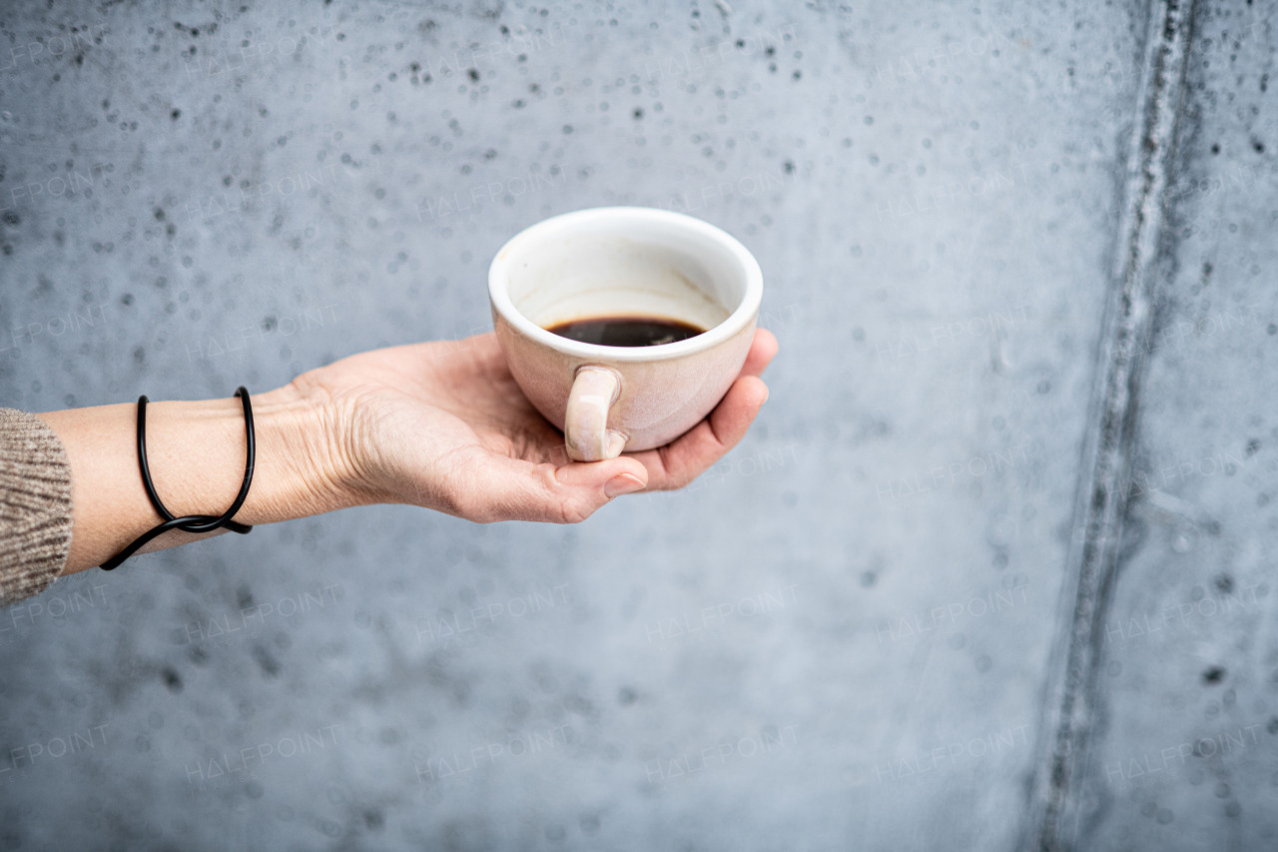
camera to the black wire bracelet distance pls That's 0.322m.
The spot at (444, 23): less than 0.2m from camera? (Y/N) N
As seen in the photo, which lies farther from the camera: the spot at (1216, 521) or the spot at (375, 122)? That's the spot at (1216, 521).
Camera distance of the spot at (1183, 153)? About 0.400m from the camera.
